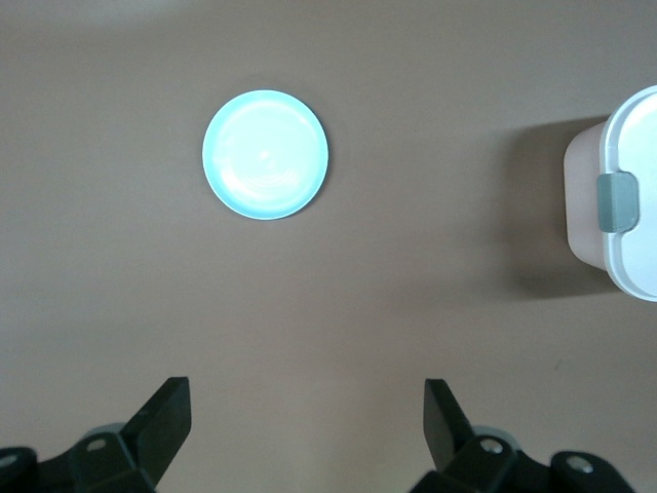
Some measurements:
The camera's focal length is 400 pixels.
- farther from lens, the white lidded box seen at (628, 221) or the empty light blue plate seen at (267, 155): the empty light blue plate
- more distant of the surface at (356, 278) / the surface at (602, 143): the surface at (356, 278)
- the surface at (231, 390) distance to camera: 65 centimetres
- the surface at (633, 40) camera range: 55 centimetres
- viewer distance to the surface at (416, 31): 56 centimetres
